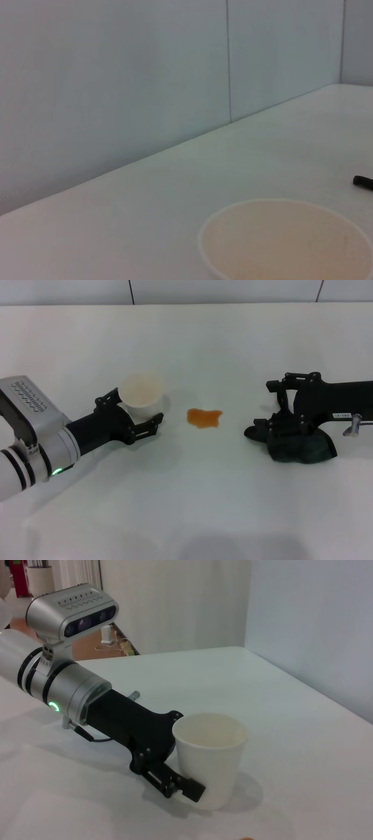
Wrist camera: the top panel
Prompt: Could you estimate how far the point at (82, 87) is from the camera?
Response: 16.5 inches

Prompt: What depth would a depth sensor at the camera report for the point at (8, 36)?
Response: 14.0 inches

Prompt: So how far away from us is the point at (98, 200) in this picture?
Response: 15.3 inches

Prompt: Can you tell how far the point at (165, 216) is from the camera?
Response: 13.7 inches

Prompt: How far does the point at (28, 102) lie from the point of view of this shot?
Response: 15.0 inches

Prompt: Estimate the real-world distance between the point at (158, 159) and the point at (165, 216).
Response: 5.7 inches

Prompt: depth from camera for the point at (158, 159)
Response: 19.1 inches

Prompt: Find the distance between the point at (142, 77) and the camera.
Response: 18.6 inches

